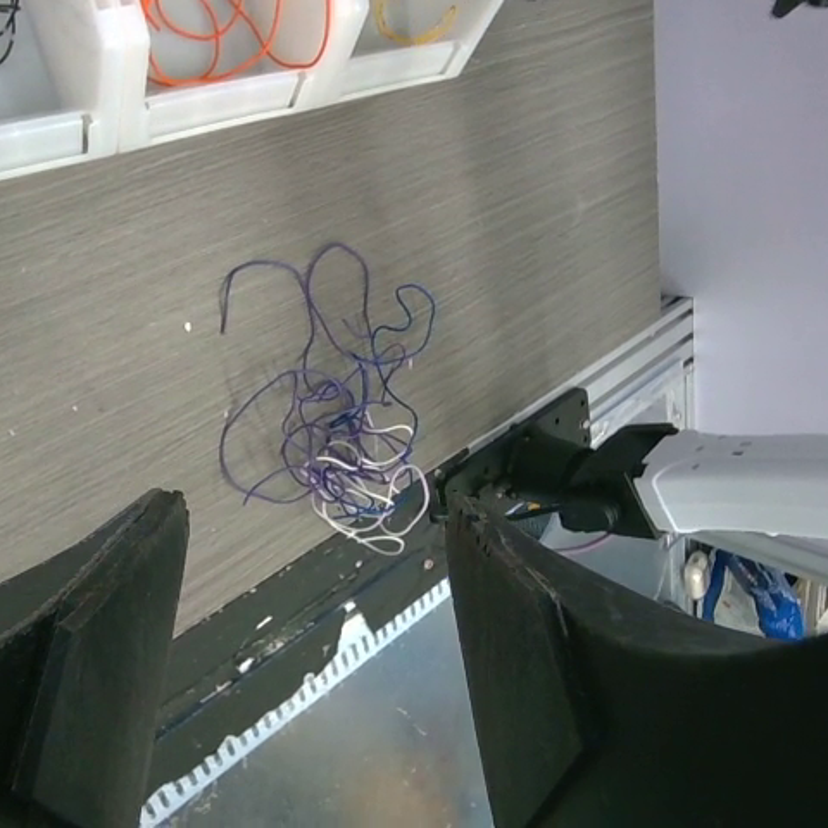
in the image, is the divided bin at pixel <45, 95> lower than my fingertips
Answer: No.
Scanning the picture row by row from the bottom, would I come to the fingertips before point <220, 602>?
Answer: No.
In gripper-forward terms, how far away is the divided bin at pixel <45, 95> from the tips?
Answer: Approximately 0.251 metres.
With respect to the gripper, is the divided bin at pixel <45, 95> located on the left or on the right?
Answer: My answer: left.
